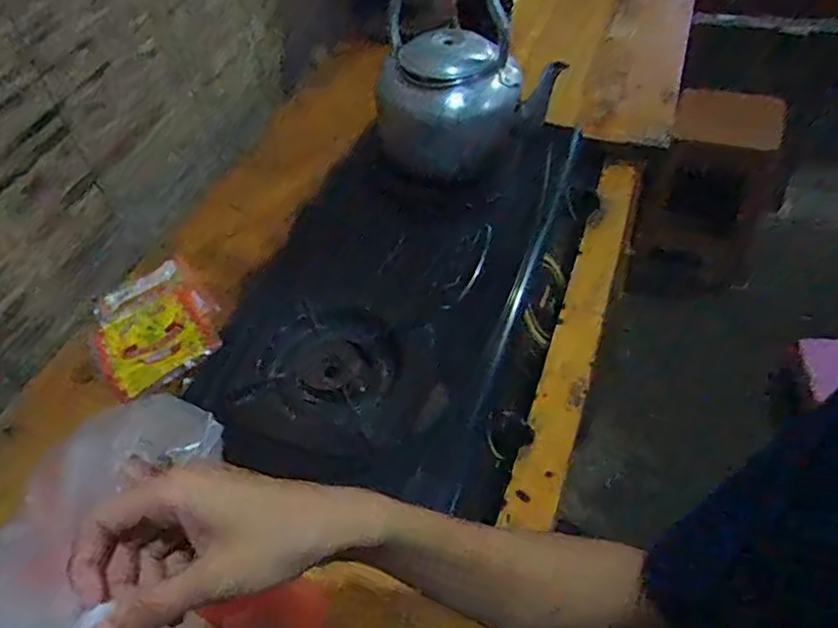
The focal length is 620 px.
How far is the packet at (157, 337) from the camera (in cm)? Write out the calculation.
Edges: (100, 370), (218, 302)
Actual size: about 17.7 cm
Size in pixels = sqrt((218 - 100)^2 + (370 - 302)^2) = 136 px
Depth = focal length * actual size / size in pixels = 620 * 17.7 / 136 = 80.7 cm
